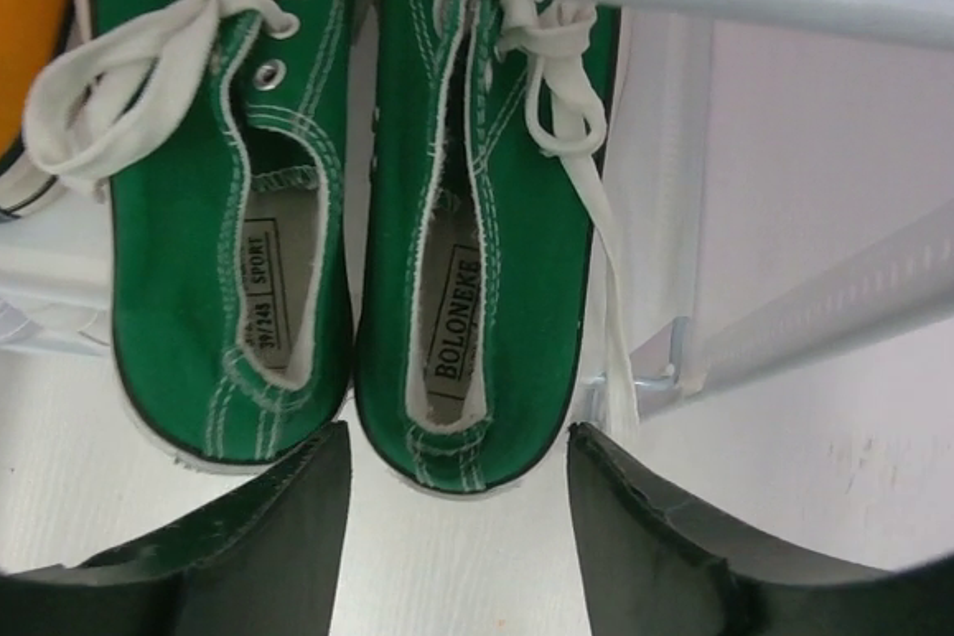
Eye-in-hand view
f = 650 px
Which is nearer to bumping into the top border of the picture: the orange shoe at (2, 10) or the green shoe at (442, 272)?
the orange shoe
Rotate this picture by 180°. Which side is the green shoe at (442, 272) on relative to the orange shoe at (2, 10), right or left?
left
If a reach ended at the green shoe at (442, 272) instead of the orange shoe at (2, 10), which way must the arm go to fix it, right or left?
left
